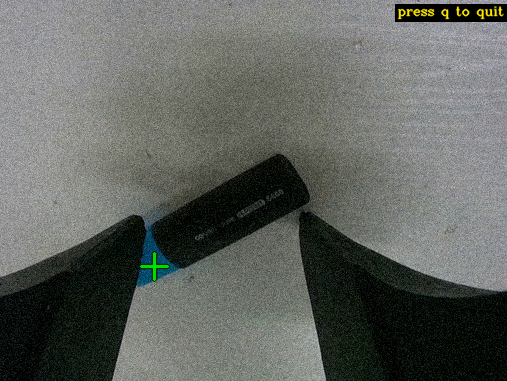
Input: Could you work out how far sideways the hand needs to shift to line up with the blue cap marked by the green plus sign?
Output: Left 3.4cm
